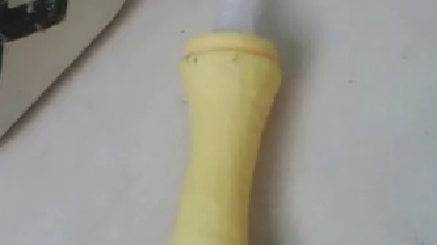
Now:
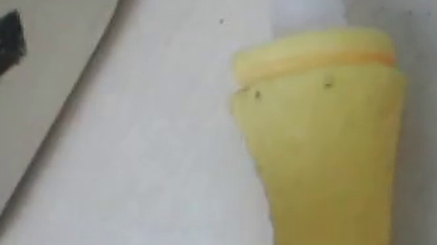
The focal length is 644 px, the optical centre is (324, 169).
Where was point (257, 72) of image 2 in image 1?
[198, 48]
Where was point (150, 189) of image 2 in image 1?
[118, 120]
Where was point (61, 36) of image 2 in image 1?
[85, 15]
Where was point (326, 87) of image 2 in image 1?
[233, 60]
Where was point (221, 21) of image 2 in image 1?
[184, 29]
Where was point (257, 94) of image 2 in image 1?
[195, 59]
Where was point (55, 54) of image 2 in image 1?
[79, 25]
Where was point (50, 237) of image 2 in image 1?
[46, 141]
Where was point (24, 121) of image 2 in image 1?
[50, 61]
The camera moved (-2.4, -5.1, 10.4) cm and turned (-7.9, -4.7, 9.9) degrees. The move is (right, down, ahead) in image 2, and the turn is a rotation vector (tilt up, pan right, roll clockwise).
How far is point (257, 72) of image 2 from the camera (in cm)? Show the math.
Match in image 1: (198, 48)
Lens distortion: small
Corrected for the turn = (198, 48) rotated by (7.9, 4.7, -9.9) degrees = (222, -24)
Disparity in y = -24 - 72 = -96 px
Pixels from centre = -24 - 169 = -193 px
Depth = (focal length * move down - pixels from centre * move ahead) / disparity = (644 * (-5.1) - (-193) * 10.4) / (-96) = (-3284.4 - (-2007.2)) / (-96) = -1277.2 / (-96) = 13.3 cm
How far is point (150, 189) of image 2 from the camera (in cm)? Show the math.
Match in image 1: (118, 120)
Lens distortion: small
Corrected for the turn = (118, 120) rotated by (7.9, 4.7, -9.9) degrees = (159, 64)
Disparity in y = 64 - 189 = -125 px
Pixels from centre = 64 - 169 = -105 px
Depth = (focal length * move down - pixels from centre * move ahead) / disparity = (644 * (-5.1) - (-105) * 10.4) / (-125) = (-3284.4 - (-1092)) / (-125) = -2192.4 / (-125) = 17.5 cm
